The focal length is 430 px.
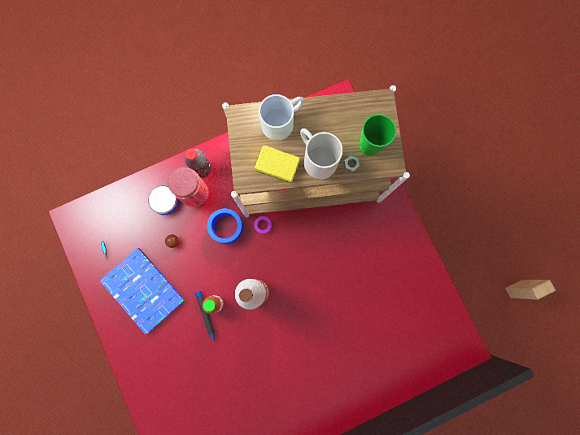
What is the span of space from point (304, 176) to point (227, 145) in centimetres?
41.8

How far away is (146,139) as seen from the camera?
2.077 meters

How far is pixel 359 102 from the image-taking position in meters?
1.026

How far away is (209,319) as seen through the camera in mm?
1233

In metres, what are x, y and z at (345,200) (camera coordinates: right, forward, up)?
(0.166, 1.286, 0.051)

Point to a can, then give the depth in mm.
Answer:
(163, 201), 1264 mm

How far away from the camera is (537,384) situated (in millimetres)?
1912

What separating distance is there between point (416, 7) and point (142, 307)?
194.8cm

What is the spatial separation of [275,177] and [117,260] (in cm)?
59.4

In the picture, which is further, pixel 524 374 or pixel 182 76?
pixel 182 76

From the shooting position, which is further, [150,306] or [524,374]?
[150,306]

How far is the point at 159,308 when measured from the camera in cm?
123.2

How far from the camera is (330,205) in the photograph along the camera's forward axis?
1.293 metres

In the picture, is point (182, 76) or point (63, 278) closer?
point (63, 278)

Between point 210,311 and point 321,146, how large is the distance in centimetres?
54.0

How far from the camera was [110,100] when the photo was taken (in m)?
2.106

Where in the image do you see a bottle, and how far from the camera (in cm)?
(249,293), 96.3 cm

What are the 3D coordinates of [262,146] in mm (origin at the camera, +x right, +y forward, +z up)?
(-65, 1008, 165)

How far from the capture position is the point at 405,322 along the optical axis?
4.096 feet
